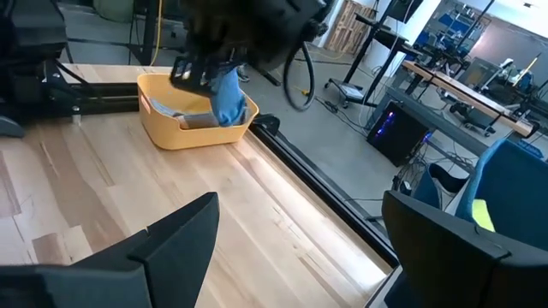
> Still short of the orange tray near <193, 128> after the jaws advance 300 millimetres straight ahead?
yep
> Would lining up on the orange tray near <193, 128> mean heading right?
nope
